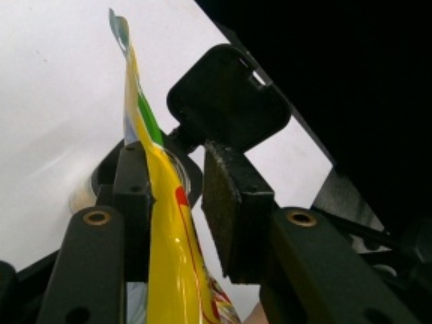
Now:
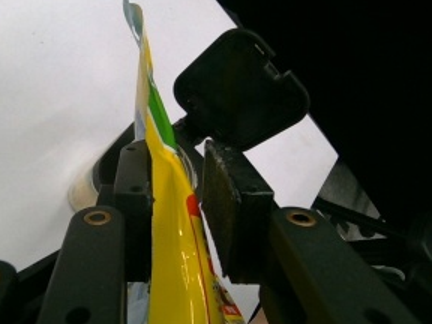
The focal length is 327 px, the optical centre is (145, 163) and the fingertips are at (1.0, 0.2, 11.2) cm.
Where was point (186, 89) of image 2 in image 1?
[178, 101]
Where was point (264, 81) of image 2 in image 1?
[249, 92]
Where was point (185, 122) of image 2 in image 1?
[178, 131]
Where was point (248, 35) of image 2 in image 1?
[233, 50]
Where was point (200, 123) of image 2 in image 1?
[192, 132]
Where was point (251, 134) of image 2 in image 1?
[242, 140]
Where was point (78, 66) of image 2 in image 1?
[79, 82]
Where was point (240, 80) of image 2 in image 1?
[227, 91]
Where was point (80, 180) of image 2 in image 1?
[80, 188]
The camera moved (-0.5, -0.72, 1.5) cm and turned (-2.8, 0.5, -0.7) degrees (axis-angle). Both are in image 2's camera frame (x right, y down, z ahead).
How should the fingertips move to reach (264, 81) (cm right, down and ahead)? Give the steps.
Same point in image 1: (249, 92)
Lens distortion: small
Without the rotation = (249, 92) rotated by (2.8, -0.5, 0.7) degrees = (248, 77)
Disparity in x = 248 - 264 = -16 px
Pixels from centre = 248 - 145 = 103 px
Depth = (focal length * move right - pixels from centre * move ahead) / disparity = (327 * (-0.5) - 103 * 1.5) / (-16) = (-163.5 - 154.5) / (-16) = -318 / (-16) = 19.9 cm
Right of the camera = (x - centre x) * depth / focal length = (264 - 145) * 19.9 / 327 = 7.2 cm
Down from the camera = (y - centre y) * depth / focal length = (81 - 163) * 19.9 / 327 = -5.0 cm
From the fingertips = (right, down, depth) - fingertips = (7.2, -5.0, 19.9) - (1.0, 0.2, 11.2) = (6.2, -5.2, 8.7) cm
If I closed now, would that point be between the fingertips? no
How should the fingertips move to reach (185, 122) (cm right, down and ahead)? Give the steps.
Same point in image 1: (178, 131)
Lens distortion: small
Without the rotation = (178, 131) rotated by (2.8, -0.5, 0.7) degrees = (176, 115)
Disparity in x = 176 - 185 = -9 px, too small to triangulate
Depth by eye ≈ 24.5 cm
Right of the camera = (x - centre x) * depth / focal length = (185 - 145) * 24.5 / 327 = 3.0 cm
Down from the camera = (y - centre y) * depth / focal length = (122 - 163) * 24.5 / 327 = -3.1 cm
From the fingertips = (right, down, depth) - fingertips = (3.0, -3.1, 24.5) - (1.0, 0.2, 11.2) = (2.0, -3.3, 13.3) cm
If I closed now, would that point be between the fingertips? no
